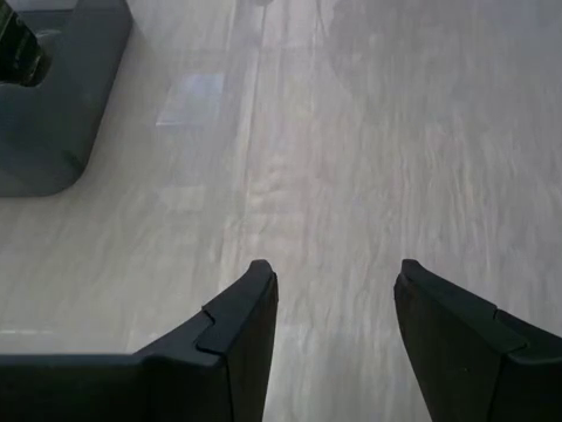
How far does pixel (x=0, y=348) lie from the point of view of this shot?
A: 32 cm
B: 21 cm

B

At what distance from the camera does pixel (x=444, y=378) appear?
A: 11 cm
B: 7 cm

B

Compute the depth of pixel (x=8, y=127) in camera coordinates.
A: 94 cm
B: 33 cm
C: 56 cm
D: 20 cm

D

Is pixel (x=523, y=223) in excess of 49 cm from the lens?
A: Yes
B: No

B

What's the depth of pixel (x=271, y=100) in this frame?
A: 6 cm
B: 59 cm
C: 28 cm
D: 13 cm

C

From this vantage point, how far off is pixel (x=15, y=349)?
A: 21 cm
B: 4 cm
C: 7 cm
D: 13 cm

A

